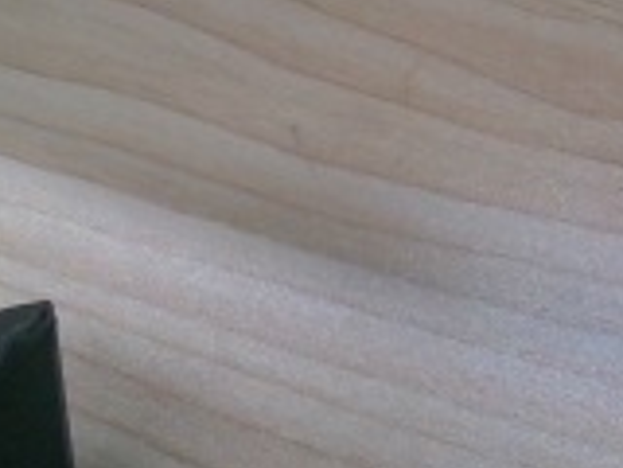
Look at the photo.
The z-distance from the camera to point [597, 5] is 6 inches.
The camera sees point [118, 454] at a depth of 5 inches.
The range from the camera to point [531, 118] is 5 inches.
From the viewpoint of this photo, point [149, 165] is 5 inches away.
Point [83, 380] lies at roughly 5 inches from the camera.
The image puts point [235, 317] at a depth of 5 inches.
Point [227, 395] is at a depth of 5 inches.
